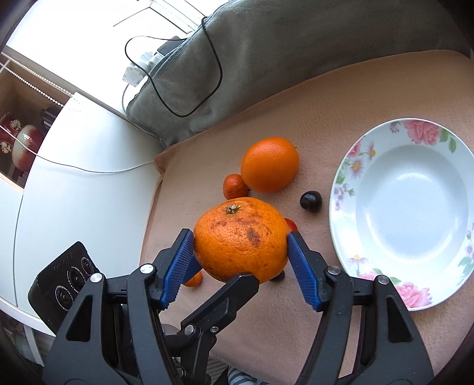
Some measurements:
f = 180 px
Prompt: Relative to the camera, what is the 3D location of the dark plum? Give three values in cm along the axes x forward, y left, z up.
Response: (18.4, -7.7, -1.6)

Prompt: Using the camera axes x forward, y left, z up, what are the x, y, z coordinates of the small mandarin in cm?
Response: (25.6, 0.4, 0.1)

